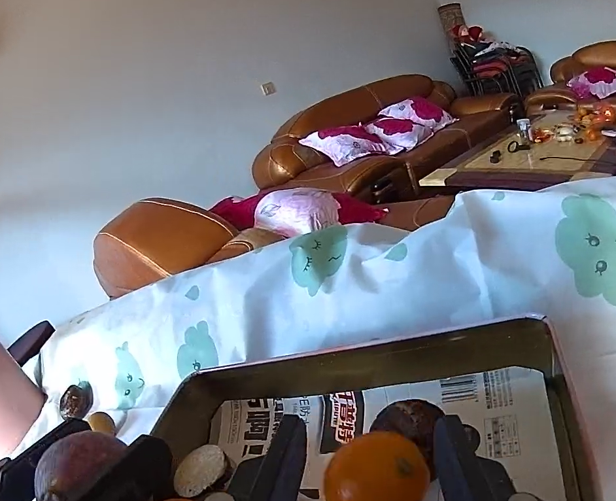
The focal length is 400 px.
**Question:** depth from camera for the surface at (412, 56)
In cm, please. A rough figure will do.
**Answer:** 360 cm

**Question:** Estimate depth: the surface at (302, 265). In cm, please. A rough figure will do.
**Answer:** 26 cm

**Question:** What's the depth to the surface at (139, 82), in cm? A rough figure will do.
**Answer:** 227 cm

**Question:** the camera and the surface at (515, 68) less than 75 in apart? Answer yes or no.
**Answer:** No

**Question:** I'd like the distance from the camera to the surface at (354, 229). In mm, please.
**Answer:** 285 mm

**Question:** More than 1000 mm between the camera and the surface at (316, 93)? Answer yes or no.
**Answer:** Yes

